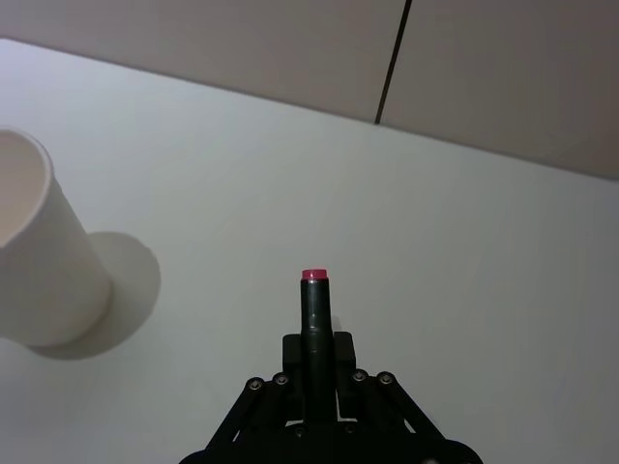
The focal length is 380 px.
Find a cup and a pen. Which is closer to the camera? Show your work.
Cup: at (39, 272), depth ≈ 18.7 cm
Pen: at (316, 309), depth ≈ 16.2 cm
Compare the depths: 16.2 < 18.7
Closer to the camera: pen
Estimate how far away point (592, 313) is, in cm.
28.2
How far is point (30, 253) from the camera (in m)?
0.176
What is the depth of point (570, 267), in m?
0.301
